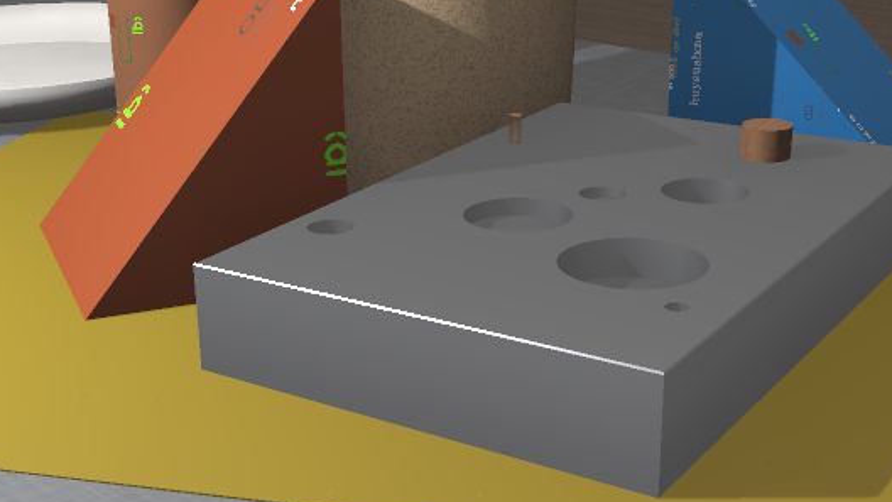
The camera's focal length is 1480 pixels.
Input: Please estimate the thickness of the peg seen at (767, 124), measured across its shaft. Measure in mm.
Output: 17
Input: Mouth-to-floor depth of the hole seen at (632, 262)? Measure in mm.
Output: 12
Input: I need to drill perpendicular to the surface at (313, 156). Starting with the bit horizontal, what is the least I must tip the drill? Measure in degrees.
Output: 0
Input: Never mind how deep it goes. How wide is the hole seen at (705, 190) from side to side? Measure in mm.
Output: 28
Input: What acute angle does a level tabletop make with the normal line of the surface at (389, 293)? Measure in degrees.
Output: 90
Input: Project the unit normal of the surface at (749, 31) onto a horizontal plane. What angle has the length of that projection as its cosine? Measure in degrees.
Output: 0
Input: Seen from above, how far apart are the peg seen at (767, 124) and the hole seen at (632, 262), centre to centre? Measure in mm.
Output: 121
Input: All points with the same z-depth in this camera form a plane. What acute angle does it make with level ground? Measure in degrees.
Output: 70
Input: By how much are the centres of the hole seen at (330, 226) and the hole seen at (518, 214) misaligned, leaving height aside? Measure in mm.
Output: 58
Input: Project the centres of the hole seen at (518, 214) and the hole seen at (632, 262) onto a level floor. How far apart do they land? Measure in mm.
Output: 54
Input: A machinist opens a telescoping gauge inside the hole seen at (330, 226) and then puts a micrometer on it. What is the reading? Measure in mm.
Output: 15
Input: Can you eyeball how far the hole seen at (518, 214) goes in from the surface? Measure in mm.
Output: 6
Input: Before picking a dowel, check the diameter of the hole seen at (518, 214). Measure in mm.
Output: 34
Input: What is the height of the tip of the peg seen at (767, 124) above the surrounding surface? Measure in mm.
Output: 11
